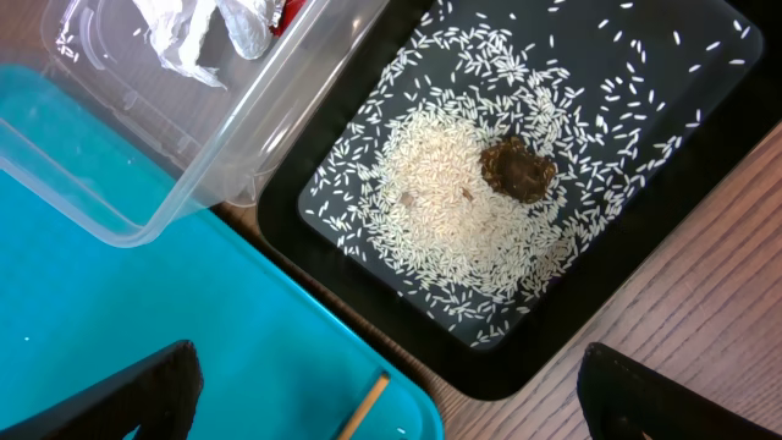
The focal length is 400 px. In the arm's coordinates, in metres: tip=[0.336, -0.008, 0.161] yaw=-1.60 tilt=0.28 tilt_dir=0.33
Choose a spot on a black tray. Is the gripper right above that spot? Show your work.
Black tray: at (486, 373)
Spot straight below the gripper: (414, 230)
Offset right in the picture ≈ 0.050 m
Offset up in the picture ≈ -0.093 m
Picture right, in the arm's axes = (cos(yaw), sin(yaw)) = (cos(-1.60), sin(-1.60)) = (-0.029, -1.000)
Picture up, in the arm's axes = (-sin(yaw), cos(yaw)) = (1.000, -0.029)
Move = offset right × picture right + offset up × picture up = 0.050 × (-0.029, -1.000) + (-0.093) × (1.000, -0.029) = (-0.094, -0.047) m
Goal = tip + move = (0.336, -0.008) + (-0.094, -0.047) = (0.242, -0.055) m
Distance to move = √((-0.094)² + (-0.047)²) = 0.105 m
Lined up (within 0.02 m)? 0.105 ≥ 0.02, so no
